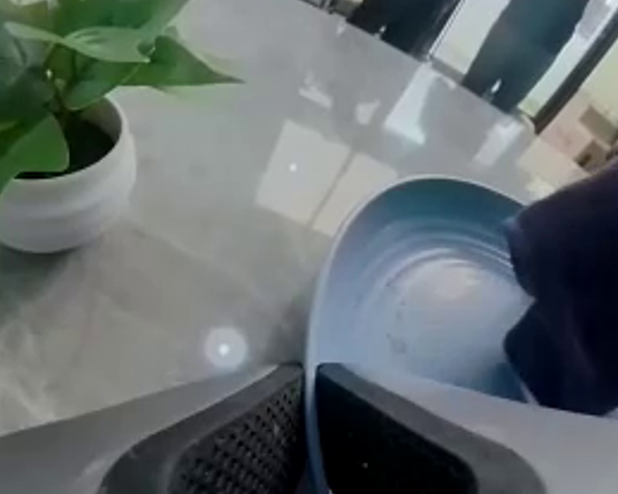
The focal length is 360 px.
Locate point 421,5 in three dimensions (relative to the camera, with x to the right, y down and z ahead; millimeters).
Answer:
(514, -1061, 1348)

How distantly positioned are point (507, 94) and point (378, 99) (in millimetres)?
1750

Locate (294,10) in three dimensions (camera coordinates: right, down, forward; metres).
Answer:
(-0.017, -0.296, 0.393)

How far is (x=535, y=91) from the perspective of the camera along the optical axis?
10.351 feet

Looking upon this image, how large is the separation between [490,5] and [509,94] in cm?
185.7

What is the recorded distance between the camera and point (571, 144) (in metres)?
2.802

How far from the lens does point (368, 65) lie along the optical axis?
370mm

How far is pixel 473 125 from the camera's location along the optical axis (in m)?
0.391

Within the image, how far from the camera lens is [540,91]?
3136mm

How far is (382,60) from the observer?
1.316 ft

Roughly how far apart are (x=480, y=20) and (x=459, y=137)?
3.454 m

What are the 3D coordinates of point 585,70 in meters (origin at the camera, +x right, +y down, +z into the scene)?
(2.803, -1.659, 2.812)

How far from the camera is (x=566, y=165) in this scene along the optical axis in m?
0.465

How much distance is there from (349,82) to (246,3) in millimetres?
162

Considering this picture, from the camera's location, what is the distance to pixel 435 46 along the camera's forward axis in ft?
9.978

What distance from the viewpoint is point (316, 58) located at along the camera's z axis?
324 mm
